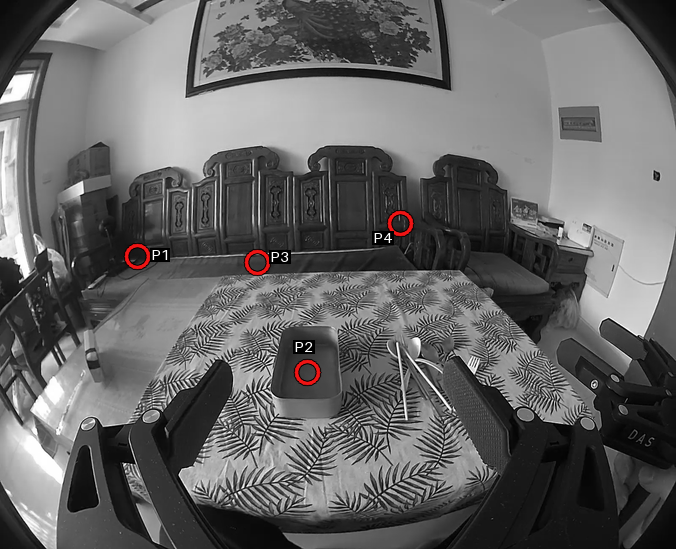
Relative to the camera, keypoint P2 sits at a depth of 0.51 m.
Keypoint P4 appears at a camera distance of 1.56 m.
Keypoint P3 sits 1.38 m from the camera.
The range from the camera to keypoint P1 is 1.51 m.
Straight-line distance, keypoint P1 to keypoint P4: 1.90 m.
